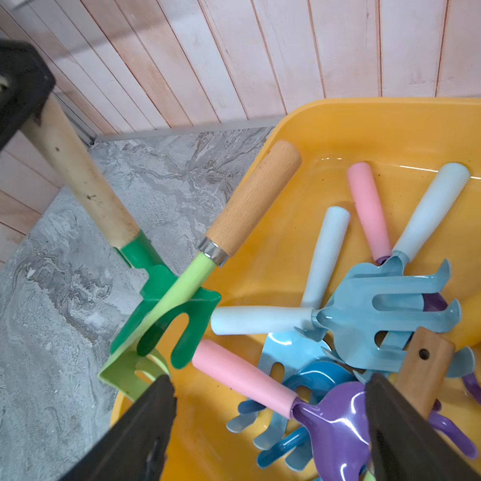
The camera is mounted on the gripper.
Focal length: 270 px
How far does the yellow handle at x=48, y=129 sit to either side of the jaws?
9.2 cm left.
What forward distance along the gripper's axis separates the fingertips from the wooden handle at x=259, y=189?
Approx. 7.1 cm.
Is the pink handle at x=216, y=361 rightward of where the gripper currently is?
No.
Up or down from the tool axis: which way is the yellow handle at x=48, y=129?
Up.
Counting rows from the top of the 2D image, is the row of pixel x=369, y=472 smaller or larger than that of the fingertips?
Larger.
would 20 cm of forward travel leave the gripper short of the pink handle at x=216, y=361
No.
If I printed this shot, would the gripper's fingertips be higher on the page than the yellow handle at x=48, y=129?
No.
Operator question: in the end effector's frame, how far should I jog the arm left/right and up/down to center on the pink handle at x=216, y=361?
5.0 cm left, 10.8 cm down.
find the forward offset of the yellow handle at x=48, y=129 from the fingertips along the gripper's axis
Approx. 5.2 cm.
